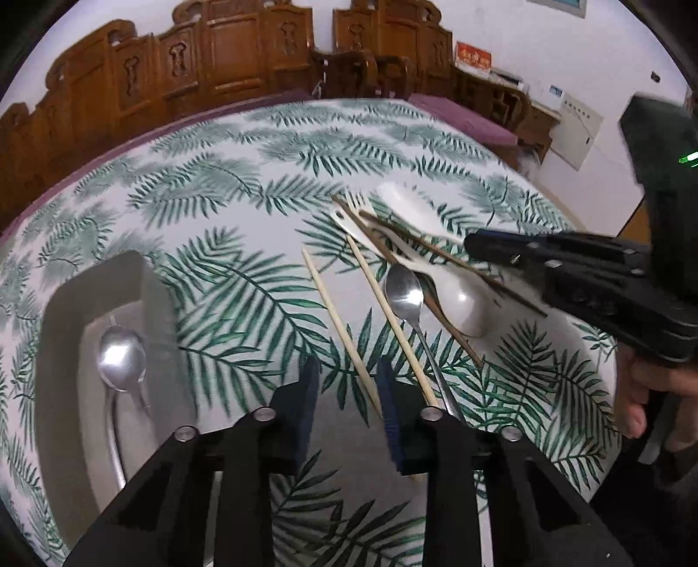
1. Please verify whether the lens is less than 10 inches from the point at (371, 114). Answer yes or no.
No.
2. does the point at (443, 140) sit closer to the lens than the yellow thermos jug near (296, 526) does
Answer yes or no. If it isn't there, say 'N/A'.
N/A
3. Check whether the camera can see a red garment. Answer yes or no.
No.
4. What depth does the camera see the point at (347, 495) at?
4.9 inches.
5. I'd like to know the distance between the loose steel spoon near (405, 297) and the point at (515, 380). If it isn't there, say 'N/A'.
4.4 inches.
